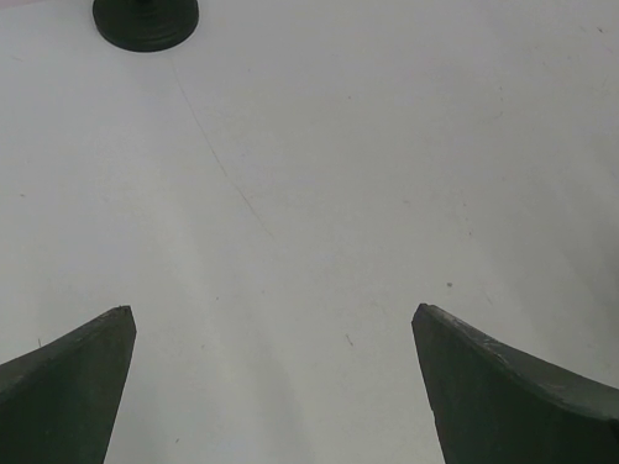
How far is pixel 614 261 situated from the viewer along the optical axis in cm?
46.3

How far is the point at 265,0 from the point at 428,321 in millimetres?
521

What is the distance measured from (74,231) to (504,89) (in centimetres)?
46.5

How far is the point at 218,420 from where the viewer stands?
1.154ft

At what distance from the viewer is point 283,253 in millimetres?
420

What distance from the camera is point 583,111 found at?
21.39 inches

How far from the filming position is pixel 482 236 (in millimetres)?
455

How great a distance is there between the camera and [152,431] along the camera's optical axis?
34.2cm

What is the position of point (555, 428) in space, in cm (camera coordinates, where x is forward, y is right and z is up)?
(7.4, 3.7, -3.0)

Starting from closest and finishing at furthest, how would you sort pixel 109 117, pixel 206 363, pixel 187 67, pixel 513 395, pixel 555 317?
1. pixel 513 395
2. pixel 206 363
3. pixel 555 317
4. pixel 109 117
5. pixel 187 67

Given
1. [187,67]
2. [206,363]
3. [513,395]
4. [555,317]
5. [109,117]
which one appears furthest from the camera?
[187,67]

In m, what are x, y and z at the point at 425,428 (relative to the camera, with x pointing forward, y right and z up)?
(0.370, 0.089, -0.151)

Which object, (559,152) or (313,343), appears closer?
(313,343)

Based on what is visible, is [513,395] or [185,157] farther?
[185,157]

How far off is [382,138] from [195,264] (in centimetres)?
22.5

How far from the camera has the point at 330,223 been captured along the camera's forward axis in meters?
0.44

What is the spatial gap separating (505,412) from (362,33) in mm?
531

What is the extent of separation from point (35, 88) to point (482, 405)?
1.672 ft

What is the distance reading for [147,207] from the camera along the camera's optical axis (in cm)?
42.2

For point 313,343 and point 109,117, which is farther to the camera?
point 109,117

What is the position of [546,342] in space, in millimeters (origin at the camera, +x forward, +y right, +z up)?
(417, 201, -94)

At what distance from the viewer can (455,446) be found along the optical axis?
0.12m

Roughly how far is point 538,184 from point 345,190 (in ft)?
0.64
